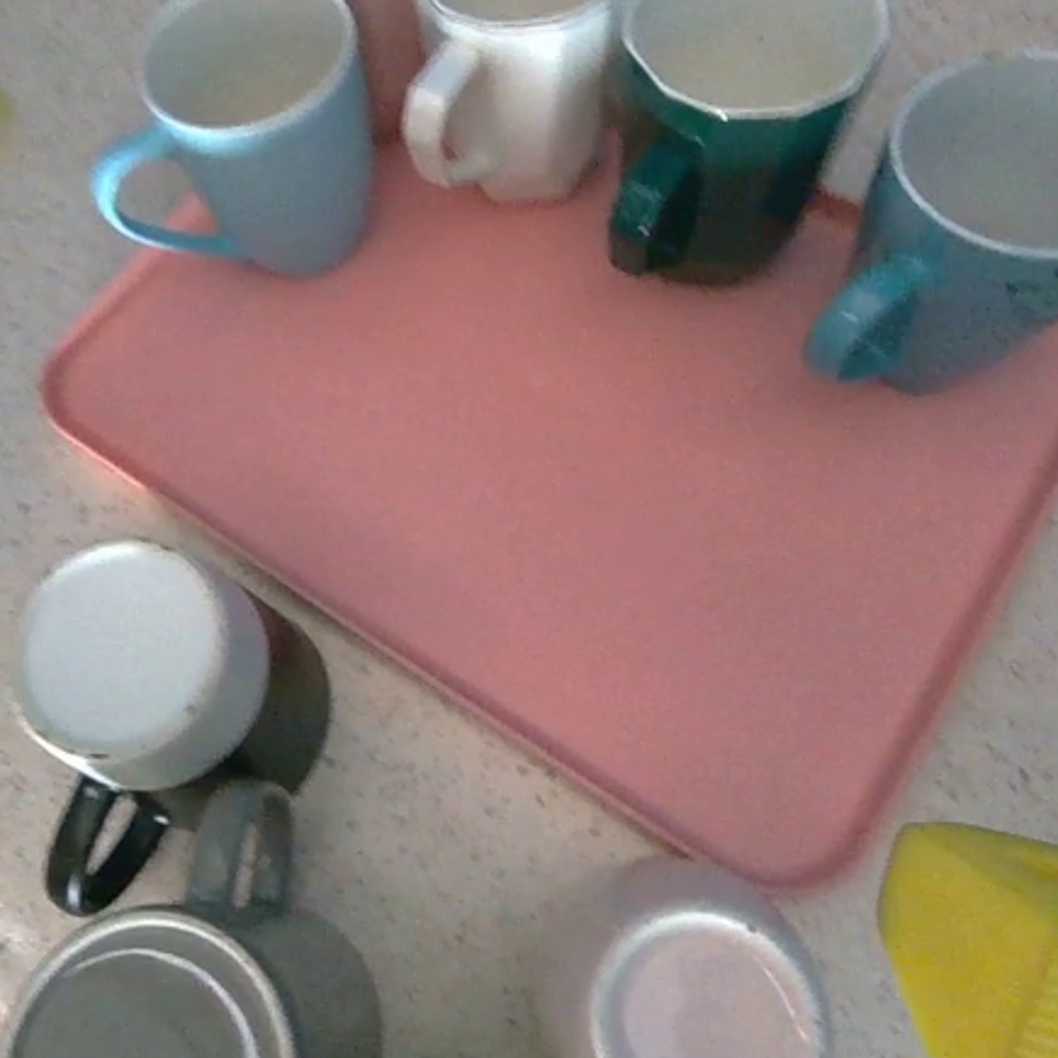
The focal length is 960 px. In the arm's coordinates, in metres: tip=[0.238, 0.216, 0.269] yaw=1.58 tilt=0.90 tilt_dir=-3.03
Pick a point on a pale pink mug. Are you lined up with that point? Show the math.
Pale pink mug: pixel (395, 54)
Going straight down, the gripper lands at: (499, 932)
Gap right in the picture ≈ -0.024 m
Gap up in the picture ≈ 0.336 m
Picture right, in the arm's axes = (cos(yaw), sin(yaw)) = (cos(1.58), sin(1.58)) = (-0.009, 1.000)
Picture up, in the arm's axes = (-sin(yaw), cos(yaw)) = (-1.000, -0.009)
Move = gap right × picture right + gap up × picture up = -0.024 × (-0.009, 1.000) + 0.336 × (-1.000, -0.009) = (-0.336, -0.027) m
Target = tip + move = (0.238, 0.216) + (-0.336, -0.027) = (-0.098, 0.189) m
Distance to move = √((-0.336)² + (-0.027)²) = 0.337 m
Lined up (within 0.02 m)? 0.337 ≥ 0.02, so no
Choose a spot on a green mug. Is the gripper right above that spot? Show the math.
Green mug: pixel (757, 30)
Going straight down, the gripper lands at: (499, 932)
Gap right in the picture ≈ 0.109 m
Gap up in the picture ≈ 0.287 m
Picture right, in the arm's axes = (cos(yaw), sin(yaw)) = (cos(1.58), sin(1.58)) = (-0.009, 1.000)
Picture up, in the arm's axes = (-sin(yaw), cos(yaw)) = (-1.000, -0.009)
Move = gap right × picture right + gap up × picture up = 0.109 × (-0.009, 1.000) + 0.287 × (-1.000, -0.009) = (-0.288, 0.106) m
Target = tip + move = (0.238, 0.216) + (-0.288, 0.106) = (-0.050, 0.322) m
Distance to move = √((-0.288)² + 0.106²) = 0.307 m
Lined up (within 0.02 m)? 0.307 ≥ 0.02, so no
